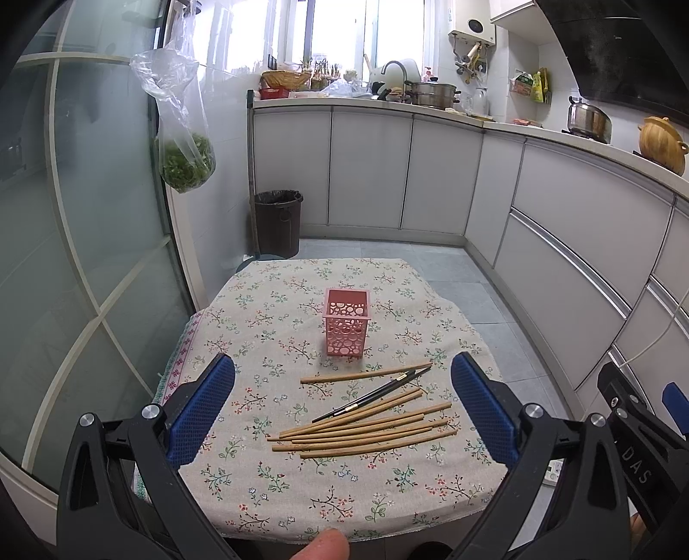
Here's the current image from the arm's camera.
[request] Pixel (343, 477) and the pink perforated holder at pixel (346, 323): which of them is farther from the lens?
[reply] My answer is the pink perforated holder at pixel (346, 323).
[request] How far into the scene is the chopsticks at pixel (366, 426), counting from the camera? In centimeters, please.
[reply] Depth: 35.3 centimeters.
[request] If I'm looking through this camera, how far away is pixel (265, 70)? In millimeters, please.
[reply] Roughly 1123 millimeters.
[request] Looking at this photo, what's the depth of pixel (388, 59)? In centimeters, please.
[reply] The camera is 143.0 centimeters from pixel (388, 59).
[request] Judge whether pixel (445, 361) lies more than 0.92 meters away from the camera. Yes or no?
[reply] no
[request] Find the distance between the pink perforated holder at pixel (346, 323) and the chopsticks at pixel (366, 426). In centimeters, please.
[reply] roughly 17.0 centimeters
